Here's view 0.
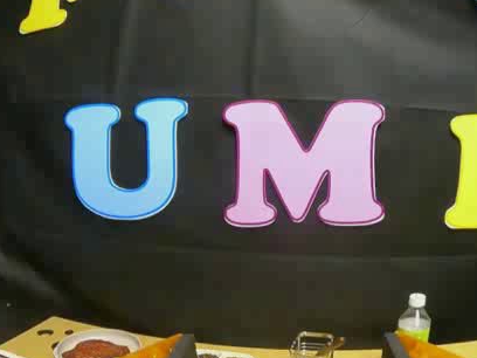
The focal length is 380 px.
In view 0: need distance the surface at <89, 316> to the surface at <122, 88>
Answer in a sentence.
A string stretched from the surface at <89, 316> to the surface at <122, 88> would measure 70.5 cm.

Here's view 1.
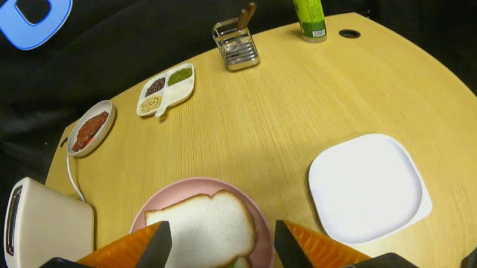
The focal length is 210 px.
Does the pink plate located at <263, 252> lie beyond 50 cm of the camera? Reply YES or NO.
NO

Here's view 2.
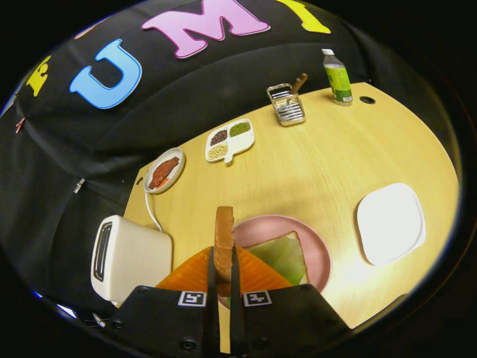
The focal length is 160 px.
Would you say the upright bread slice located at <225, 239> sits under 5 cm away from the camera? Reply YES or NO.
NO

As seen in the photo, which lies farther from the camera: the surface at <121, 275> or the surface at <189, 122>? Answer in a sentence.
In terms of distance to the camera, between the surface at <121, 275> and the surface at <189, 122> the larger belongs to the surface at <189, 122>.

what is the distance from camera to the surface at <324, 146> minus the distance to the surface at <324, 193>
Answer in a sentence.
Along the optical axis, the surface at <324, 146> lies beyond the surface at <324, 193> by 6.1 cm.

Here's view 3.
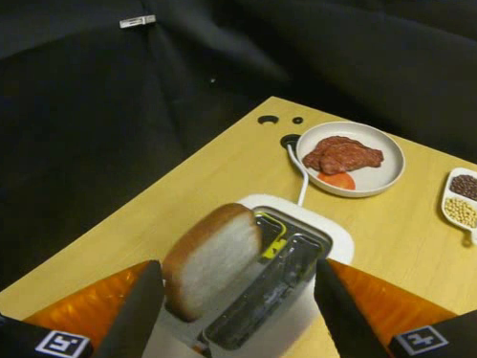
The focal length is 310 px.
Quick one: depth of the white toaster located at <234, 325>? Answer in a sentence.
The white toaster located at <234, 325> is at a depth of 19.3 cm.

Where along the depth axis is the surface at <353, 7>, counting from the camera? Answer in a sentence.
The surface at <353, 7> sits 51.2 cm from the camera.

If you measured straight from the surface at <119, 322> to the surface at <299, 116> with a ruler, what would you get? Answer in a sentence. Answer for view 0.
The surface at <119, 322> and the surface at <299, 116> sit about 75.6 cm from each other.

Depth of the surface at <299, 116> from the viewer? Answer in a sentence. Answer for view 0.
The depth of the surface at <299, 116> is 82.7 cm.

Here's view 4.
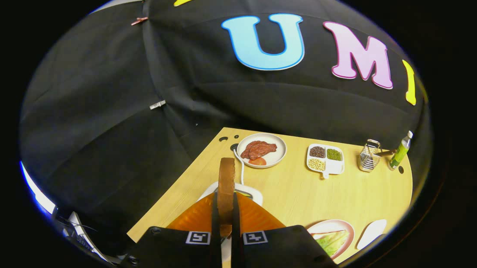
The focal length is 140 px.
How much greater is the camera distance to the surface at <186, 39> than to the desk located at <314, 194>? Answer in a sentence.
The surface at <186, 39> is more remote from the camera than the desk located at <314, 194> by 17.3 cm.

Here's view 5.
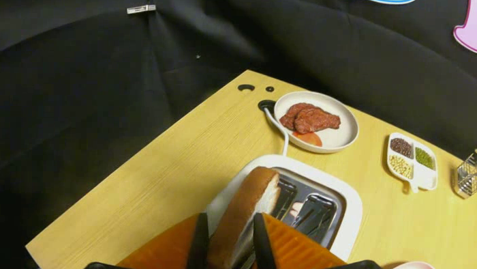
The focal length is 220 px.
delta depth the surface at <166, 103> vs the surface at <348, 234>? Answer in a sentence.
Behind the surface at <348, 234>, at a greater camera distance, sits the surface at <166, 103>, by 67.1 cm.

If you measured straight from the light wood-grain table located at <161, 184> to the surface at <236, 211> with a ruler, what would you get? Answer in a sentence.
The distance of the light wood-grain table located at <161, 184> from the surface at <236, 211> is about 26.8 cm.

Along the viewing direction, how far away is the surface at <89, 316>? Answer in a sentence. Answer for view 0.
The scene depth at the surface at <89, 316> is 96.3 cm.

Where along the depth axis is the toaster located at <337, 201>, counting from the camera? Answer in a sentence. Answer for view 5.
Looking through the camera, the toaster located at <337, 201> is about 17.5 cm away.

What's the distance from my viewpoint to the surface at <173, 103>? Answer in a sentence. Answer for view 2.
The estimated depth of the surface at <173, 103> from the camera is 51.9 cm.

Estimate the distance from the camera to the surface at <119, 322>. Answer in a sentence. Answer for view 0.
The surface at <119, 322> sits 92.9 cm from the camera.

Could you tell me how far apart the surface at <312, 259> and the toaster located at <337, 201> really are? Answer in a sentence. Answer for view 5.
The distance from the surface at <312, 259> to the toaster located at <337, 201> is 10.5 cm.

